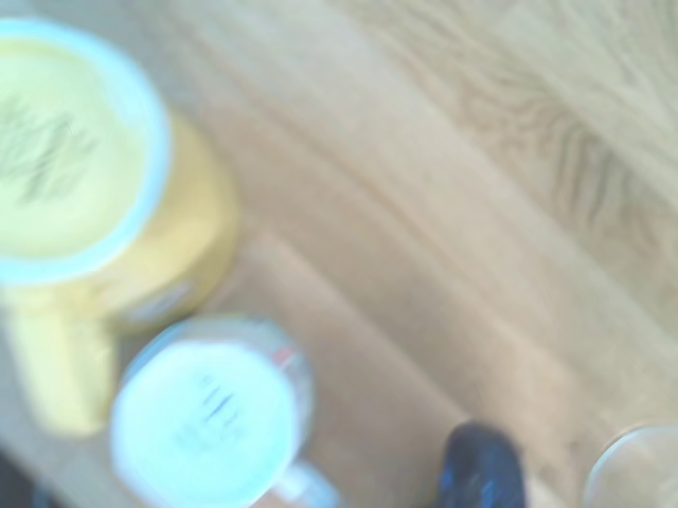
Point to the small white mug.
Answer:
206,418
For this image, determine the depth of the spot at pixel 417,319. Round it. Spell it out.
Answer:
thirty-one centimetres
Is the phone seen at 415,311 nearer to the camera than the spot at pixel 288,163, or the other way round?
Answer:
not in this picture
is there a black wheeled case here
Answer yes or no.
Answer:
no
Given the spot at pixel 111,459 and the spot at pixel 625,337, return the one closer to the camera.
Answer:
the spot at pixel 111,459
